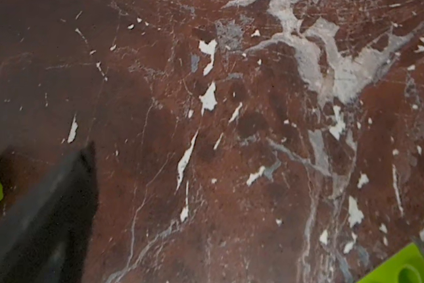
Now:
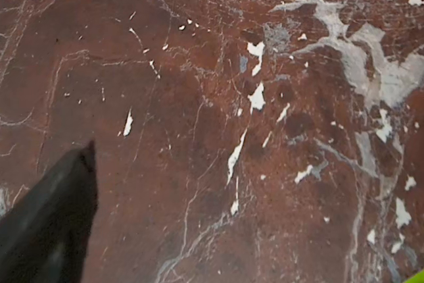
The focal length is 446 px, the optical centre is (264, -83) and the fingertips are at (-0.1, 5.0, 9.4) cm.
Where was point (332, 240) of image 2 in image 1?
[285, 243]
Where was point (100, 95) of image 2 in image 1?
[43, 100]
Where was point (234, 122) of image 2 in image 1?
[184, 125]
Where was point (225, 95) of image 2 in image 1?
[175, 96]
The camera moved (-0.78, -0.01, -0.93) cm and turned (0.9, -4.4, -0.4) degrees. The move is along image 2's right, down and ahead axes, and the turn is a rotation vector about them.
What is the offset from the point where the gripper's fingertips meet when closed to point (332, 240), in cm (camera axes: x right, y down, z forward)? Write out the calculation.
Same point in image 1: (285, 243)
Lens distortion: small
Without the rotation = (285, 243) rotated by (-0.9, 4.4, 0.4) degrees = (318, 256)
Shift in y = 256 − 240 = 16 px
Pixels from centre = 256 − (-83) = 339 px
Depth = (focal length × move down − pixels from centre × move ahead) / shift = (446 × (-0.01) − 339 × (-0.93)) / 16 = (-4.46 − (-315.27)) / 16 = 310.81 / 16 = 19.4 cm
Right of the camera ≈ 3.0 cm
Down from the camera ≈ 13.2 cm
From the fingertips = (right, down, depth) − fingertips = (3.0, 13.2, 19.4) − (-0.1, 5.0, 9.4) = (3.1, 8.2, 10.0) cm
Is that point where the fingertips would close? no
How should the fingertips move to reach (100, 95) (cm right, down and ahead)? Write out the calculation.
Same point in image 1: (43, 100)
Lens distortion: small
Without the rotation = (43, 100) rotated by (-0.9, 4.4, 0.4) degrees = (82, 100)
Shift in x = 82 − 100 = -18 px
Pixels from centre = 82 − 264 = -182 px
Depth = (focal length × move right − pixels from centre × move ahead) / shift = (446 × (-0.78) − (-182) × (-0.93)) / (-18) = (-347.88 − 169.26) / (-18) = -517.14 / (-18) = 28.7 cm
Right of the camera ≈ -10.5 cm
Down from the camera ≈ 10.7 cm
From the fingertips = (right, down, depth) − fingertips = (-10.5, 10.7, 28.7) − (-0.1, 5.0, 9.4) = (-10.4, 5.7, 19.3) cm
Is that point where the fingertips would close? no
